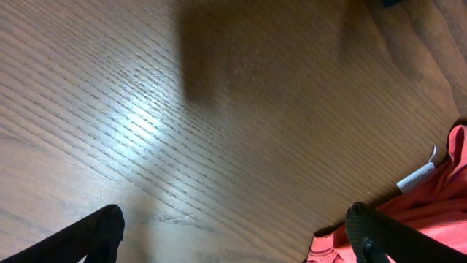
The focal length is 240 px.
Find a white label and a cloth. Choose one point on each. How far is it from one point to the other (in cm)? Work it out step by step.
White label: pixel (411, 182), depth: about 19.7 cm
Cloth: pixel (430, 208), depth: about 19.6 cm
Difference across the image: about 2.7 cm
Depth difference = 19.7 - 19.6 = 0.1 cm
Distance = sqrt(difference across the image^2 + depth difference^2) = sqrt(2.7^2 + 0.1^2) = 2.7 cm
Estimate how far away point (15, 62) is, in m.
0.14
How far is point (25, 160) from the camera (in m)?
0.16
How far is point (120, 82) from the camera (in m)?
0.14
